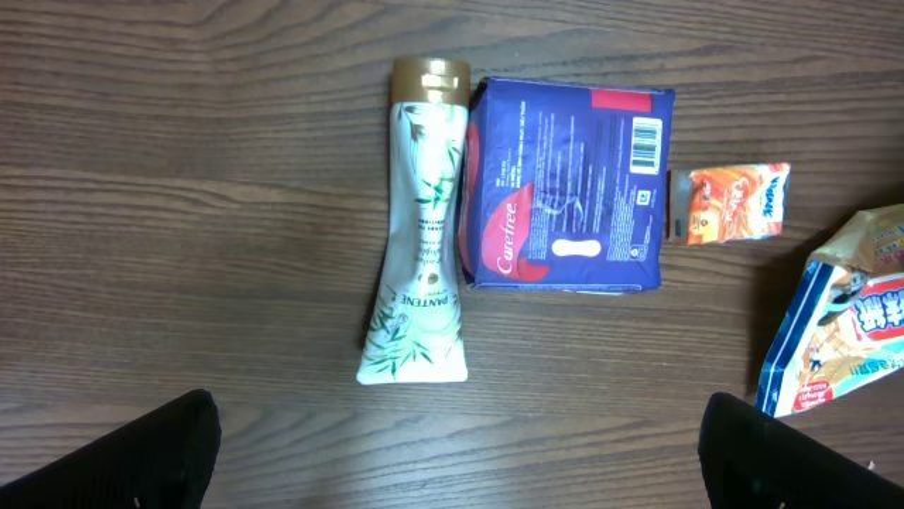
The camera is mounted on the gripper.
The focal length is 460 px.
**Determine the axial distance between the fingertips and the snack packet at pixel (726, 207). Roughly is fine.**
Around 221 mm forward.

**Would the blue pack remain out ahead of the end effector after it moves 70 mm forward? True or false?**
True.

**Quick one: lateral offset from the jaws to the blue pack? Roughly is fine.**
64 mm right, more or less.

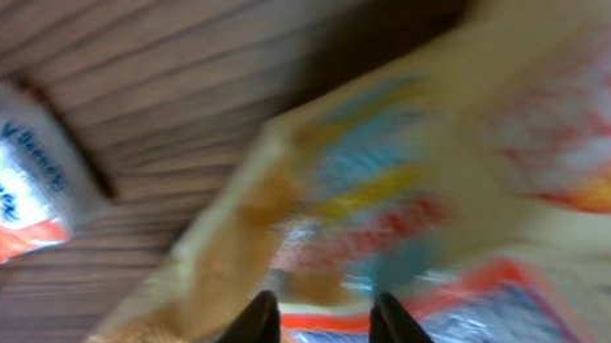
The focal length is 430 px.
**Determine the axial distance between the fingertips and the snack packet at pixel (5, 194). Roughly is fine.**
Around 40 mm forward.

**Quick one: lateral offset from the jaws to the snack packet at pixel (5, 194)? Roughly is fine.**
97 mm left, more or less.

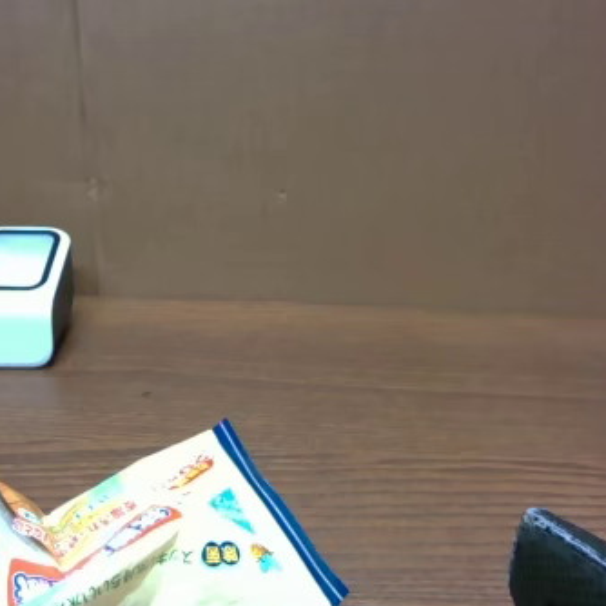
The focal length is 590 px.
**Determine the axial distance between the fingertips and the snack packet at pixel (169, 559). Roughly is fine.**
Around 126 mm forward.

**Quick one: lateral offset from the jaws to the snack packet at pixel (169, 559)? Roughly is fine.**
25 mm left, more or less.

